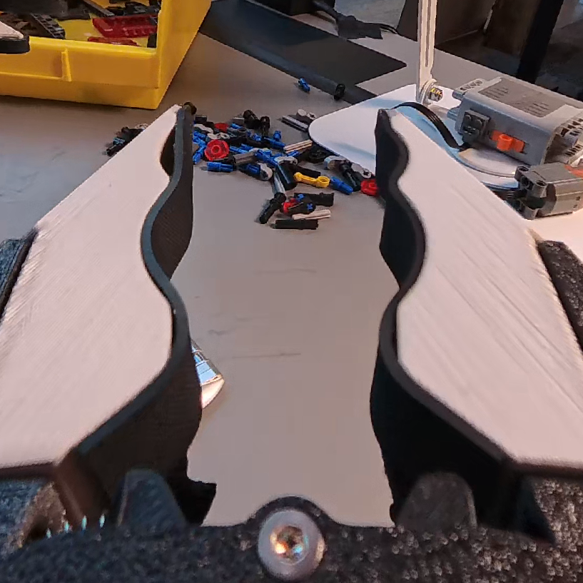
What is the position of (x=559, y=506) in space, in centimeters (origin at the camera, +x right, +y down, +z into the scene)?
(2.7, 2.1, 6.4)

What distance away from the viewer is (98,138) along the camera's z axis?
0.37 meters

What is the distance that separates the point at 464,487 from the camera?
0.213ft

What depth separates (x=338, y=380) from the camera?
25.1 cm

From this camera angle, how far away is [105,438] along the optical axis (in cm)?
6.9

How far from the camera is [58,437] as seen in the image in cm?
6.9

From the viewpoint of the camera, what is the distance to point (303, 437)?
231 mm

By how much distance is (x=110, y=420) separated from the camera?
0.07m

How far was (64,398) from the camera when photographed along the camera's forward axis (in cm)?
7.3

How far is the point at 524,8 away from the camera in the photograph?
2300 mm
